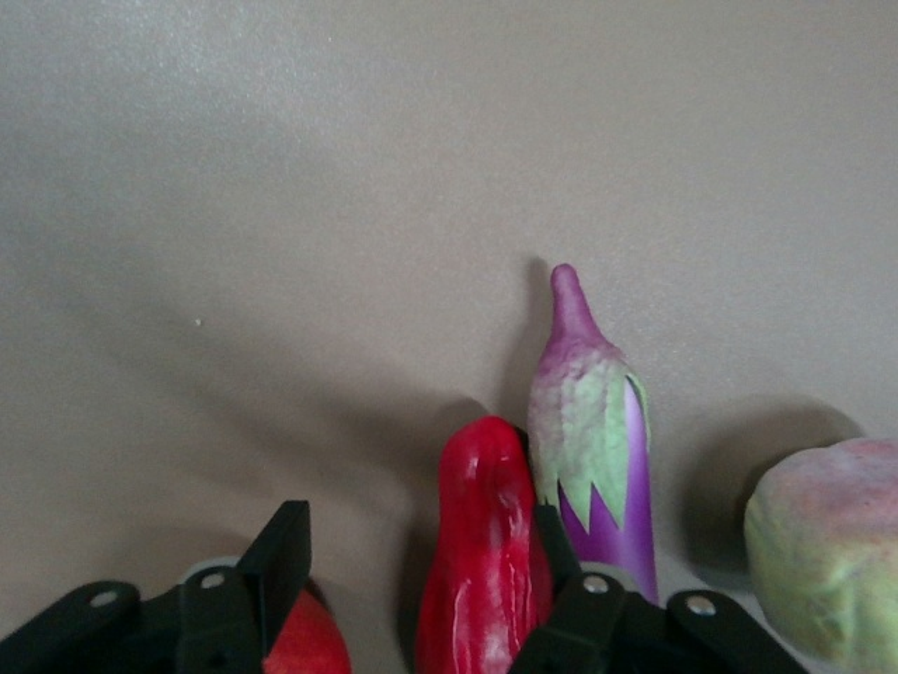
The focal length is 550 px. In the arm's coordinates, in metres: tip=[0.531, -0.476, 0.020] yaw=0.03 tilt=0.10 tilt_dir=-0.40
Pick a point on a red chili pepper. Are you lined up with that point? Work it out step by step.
Red chili pepper: at (484, 562)
Spot straight below the gripper: (417, 512)
Offset right in the picture ≈ 0.019 m
Offset up in the picture ≈ -0.003 m
Picture right, in the arm's axes = (cos(yaw), sin(yaw)) = (cos(0.03), sin(0.03)) = (1.000, 0.030)
Picture up, in the arm's axes = (-sin(yaw), cos(yaw)) = (-0.030, 1.000)
Move = offset right × picture right + offset up × picture up = 0.019 × (1.000, 0.030) + (-0.003) × (-0.030, 1.000) = (0.019, -0.002) m
Goal = tip + move = (0.531, -0.476) + (0.019, -0.002) = (0.550, -0.478) m
Length of the move = √(0.019² + (-0.002)²) = 0.019 m
Lined up (within 0.02 m)? 0.019 < 0.02, so yes
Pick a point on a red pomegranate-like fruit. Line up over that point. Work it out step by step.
Red pomegranate-like fruit: at (303, 643)
Spot straight below the gripper: (417, 512)
Offset right in the picture ≈ -0.034 m
Offset up in the picture ≈ -0.022 m
Picture right, in the arm's axes = (cos(yaw), sin(yaw)) = (cos(0.03), sin(0.03)) = (1.000, 0.030)
Picture up, in the arm's axes = (-sin(yaw), cos(yaw)) = (-0.030, 1.000)
Move = offset right × picture right + offset up × picture up = -0.034 × (1.000, 0.030) + (-0.022) × (-0.030, 1.000) = (-0.033, -0.023) m
Goal = tip + move = (0.531, -0.476) + (-0.033, -0.023) = (0.498, -0.499) m
Length of the move = √((-0.033)² + (-0.023)²) = 0.040 m
Lined up before the move (within 0.02 m)? 0.040 ≥ 0.02, so no
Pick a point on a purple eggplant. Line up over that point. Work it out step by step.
Purple eggplant: at (597, 437)
Spot straight below the gripper: (417, 512)
Offset right in the picture ≈ 0.051 m
Offset up in the picture ≈ 0.034 m
Picture right, in the arm's axes = (cos(yaw), sin(yaw)) = (cos(0.03), sin(0.03)) = (1.000, 0.030)
Picture up, in the arm's axes = (-sin(yaw), cos(yaw)) = (-0.030, 1.000)
Move = offset right × picture right + offset up × picture up = 0.051 × (1.000, 0.030) + 0.034 × (-0.030, 1.000) = (0.050, 0.036) m
Goal = tip + move = (0.531, -0.476) + (0.050, 0.036) = (0.581, -0.440) m
Length of the move = √(0.050² + 0.036²) = 0.062 m
Lined up before the move (within 0.02 m)? 0.062 ≥ 0.02, so no
